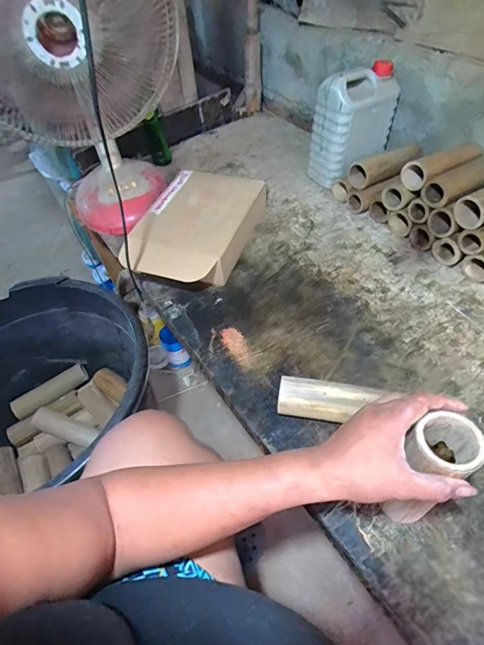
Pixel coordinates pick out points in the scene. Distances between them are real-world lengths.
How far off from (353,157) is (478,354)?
52.9 cm

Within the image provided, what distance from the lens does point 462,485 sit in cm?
33.9

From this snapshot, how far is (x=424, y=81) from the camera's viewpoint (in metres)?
0.798

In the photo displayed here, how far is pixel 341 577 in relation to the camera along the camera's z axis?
0.860m

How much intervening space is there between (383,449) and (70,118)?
0.780m

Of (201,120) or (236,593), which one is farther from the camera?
(201,120)

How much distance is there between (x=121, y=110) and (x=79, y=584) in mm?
800

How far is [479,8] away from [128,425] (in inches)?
37.93

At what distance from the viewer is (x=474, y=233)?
686 mm

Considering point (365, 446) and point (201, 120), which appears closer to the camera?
point (365, 446)

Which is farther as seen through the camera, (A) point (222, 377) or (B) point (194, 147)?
(B) point (194, 147)

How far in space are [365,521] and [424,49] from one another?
90.8 centimetres

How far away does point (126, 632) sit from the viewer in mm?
281

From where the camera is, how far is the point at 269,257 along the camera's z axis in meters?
0.804

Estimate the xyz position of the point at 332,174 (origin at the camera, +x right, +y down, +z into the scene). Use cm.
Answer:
(21.2, -34.5, 89.9)

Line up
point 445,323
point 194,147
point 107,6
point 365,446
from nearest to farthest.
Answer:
point 365,446 < point 107,6 < point 445,323 < point 194,147

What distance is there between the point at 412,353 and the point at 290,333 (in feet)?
0.662

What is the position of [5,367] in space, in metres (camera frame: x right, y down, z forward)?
(-0.559, 0.106, 0.909)

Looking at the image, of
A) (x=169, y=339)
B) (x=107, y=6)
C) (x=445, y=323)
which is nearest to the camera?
(x=107, y=6)

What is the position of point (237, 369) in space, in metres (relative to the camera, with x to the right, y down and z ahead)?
(-0.008, 0.077, 0.629)

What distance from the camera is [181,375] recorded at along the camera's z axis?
1.264m

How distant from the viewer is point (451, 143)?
2.683 feet

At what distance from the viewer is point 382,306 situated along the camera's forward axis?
69.8 cm
